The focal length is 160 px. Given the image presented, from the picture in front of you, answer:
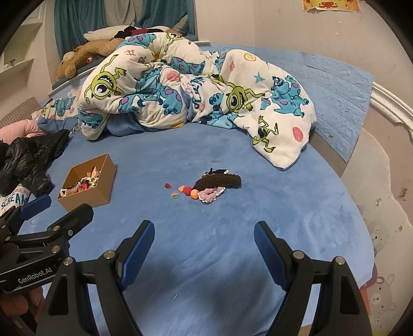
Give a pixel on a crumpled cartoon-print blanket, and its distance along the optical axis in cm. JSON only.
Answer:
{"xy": [196, 85], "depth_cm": 68.1}

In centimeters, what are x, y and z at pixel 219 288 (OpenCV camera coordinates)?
(3.0, 21.1, 25.3)

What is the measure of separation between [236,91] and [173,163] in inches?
18.20

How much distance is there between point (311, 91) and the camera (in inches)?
22.40

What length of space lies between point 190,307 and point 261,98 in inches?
30.34

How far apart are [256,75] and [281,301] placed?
2.659 feet

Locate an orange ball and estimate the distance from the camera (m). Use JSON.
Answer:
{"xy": [194, 193], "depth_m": 0.412}

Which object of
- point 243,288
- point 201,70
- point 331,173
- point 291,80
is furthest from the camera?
point 201,70

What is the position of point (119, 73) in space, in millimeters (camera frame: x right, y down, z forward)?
(-369, -457, 505)

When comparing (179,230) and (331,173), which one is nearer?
(179,230)

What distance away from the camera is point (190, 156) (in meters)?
0.553

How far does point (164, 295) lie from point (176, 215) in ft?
0.652

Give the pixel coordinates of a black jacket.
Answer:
(28, 160)

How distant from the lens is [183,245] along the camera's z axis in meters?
0.327

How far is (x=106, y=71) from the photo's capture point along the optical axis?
1.585ft

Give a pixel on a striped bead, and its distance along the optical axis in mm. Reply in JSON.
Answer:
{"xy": [174, 195], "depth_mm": 431}

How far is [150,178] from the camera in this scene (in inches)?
19.49

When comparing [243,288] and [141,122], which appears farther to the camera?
[141,122]

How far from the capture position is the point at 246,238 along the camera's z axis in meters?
0.320

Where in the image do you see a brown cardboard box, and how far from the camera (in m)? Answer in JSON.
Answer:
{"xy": [103, 190], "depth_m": 0.420}

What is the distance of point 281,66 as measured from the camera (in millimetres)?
725

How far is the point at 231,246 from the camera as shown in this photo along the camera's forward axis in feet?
1.024
